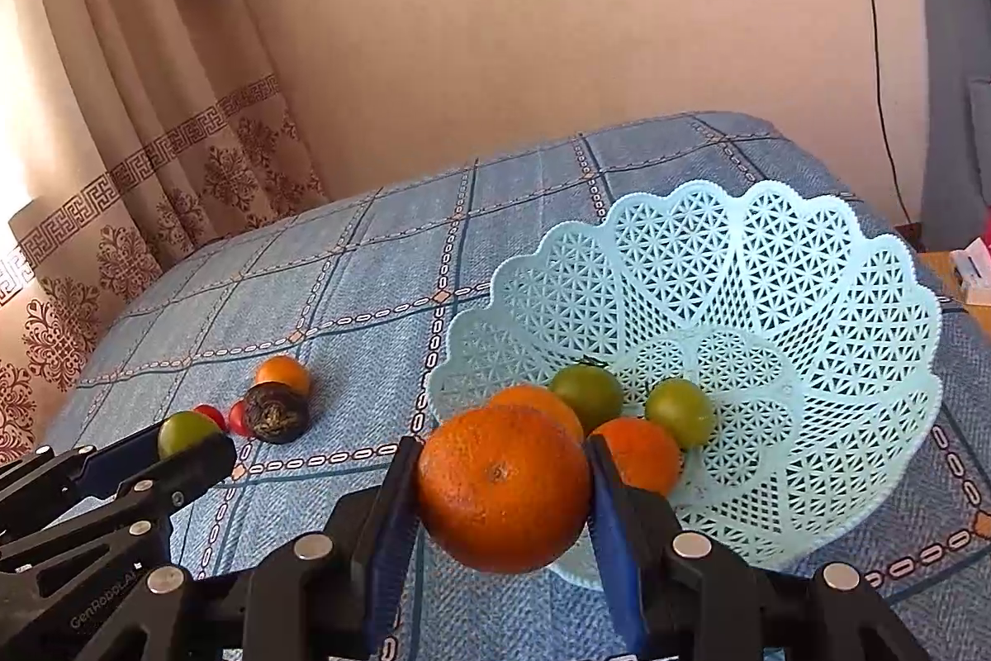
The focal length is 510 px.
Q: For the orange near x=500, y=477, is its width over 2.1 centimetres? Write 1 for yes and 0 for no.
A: 1
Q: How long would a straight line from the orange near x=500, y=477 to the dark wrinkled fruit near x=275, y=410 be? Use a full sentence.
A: The dark wrinkled fruit near x=275, y=410 lies at a distance from the orange near x=500, y=477 of about 22.9 centimetres.
